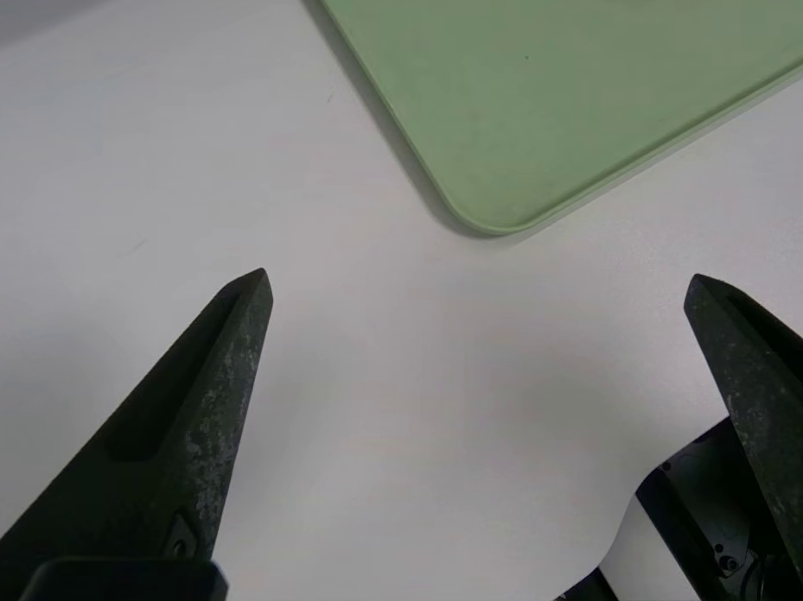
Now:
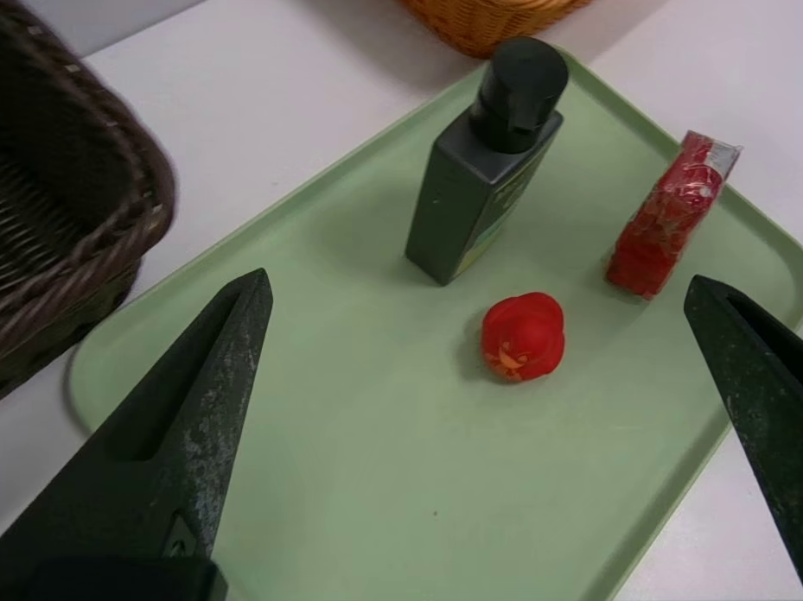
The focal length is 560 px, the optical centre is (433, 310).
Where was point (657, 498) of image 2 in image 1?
[719, 111]
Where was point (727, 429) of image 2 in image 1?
out of view
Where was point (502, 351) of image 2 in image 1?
out of view
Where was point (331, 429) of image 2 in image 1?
out of view
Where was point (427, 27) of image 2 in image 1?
out of view
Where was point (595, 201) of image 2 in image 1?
out of view
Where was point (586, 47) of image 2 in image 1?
out of view
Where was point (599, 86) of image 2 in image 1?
out of view
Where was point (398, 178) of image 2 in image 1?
out of view
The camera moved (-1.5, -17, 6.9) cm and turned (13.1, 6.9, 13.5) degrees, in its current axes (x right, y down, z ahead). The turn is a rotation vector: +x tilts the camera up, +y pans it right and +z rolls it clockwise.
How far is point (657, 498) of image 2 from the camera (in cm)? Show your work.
Same point in image 1: (719, 111)
Lens distortion: small
Corrected for the turn = (719, 111) rotated by (-13.1, -6.9, -13.5) degrees = (591, 205)
Shift in y = 205 - 498 = -293 px
Pixels from centre = 205 - 310 = -105 px
Depth = (focal length * move down - pixels from centre * move ahead) / shift = (560 * (-17) - (-105) * 6.9) / (-293) = (-9520 - (-724.5)) / (-293) = -8795.5 / (-293) = 30.0 cm
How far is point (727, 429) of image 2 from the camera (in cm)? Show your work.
Same point in image 1: out of view, so can't triangulate
Depth: about 31.3 cm
